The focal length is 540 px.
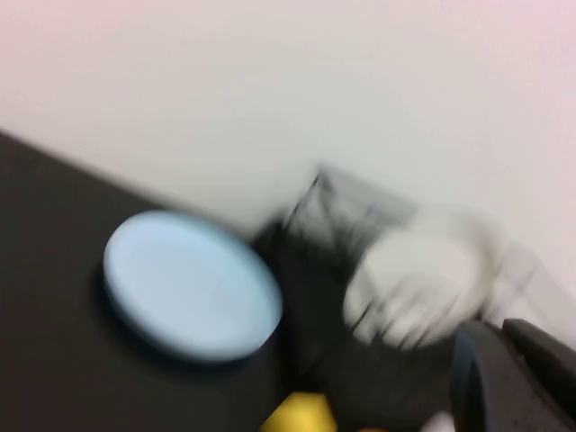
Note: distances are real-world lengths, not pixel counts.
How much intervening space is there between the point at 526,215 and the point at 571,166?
90 mm

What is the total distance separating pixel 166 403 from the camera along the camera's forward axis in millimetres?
453

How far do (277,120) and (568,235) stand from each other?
0.510m

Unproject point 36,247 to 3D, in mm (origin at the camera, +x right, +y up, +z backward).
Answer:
(-229, -23, -507)

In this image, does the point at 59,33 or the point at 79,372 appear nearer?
the point at 79,372

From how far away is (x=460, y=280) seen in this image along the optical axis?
654 mm

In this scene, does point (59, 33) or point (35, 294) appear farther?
point (59, 33)

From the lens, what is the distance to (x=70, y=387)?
16.38 inches

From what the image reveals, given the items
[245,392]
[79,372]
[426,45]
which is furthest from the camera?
[426,45]

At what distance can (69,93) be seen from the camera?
1.964ft

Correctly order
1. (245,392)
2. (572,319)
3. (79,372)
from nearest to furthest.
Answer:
(79,372)
(245,392)
(572,319)

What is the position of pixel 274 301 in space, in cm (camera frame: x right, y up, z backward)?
(-1.2, -9.3, -64.1)

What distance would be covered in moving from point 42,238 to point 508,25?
1.846ft

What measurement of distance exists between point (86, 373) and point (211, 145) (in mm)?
319

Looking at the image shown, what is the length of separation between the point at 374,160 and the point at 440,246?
0.150 metres

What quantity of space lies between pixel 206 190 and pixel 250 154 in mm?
74

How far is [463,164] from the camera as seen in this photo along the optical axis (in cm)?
73.6

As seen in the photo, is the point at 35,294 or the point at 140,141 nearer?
the point at 35,294

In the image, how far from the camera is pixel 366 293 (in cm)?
63.6

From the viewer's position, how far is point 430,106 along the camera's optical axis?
682 millimetres

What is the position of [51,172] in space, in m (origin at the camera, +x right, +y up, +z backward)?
(-0.258, 0.057, -0.607)

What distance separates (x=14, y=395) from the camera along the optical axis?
386 millimetres

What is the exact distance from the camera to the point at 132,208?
0.645 metres
